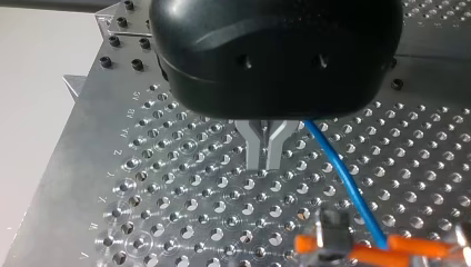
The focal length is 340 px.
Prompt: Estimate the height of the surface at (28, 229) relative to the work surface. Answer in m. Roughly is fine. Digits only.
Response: 0.00

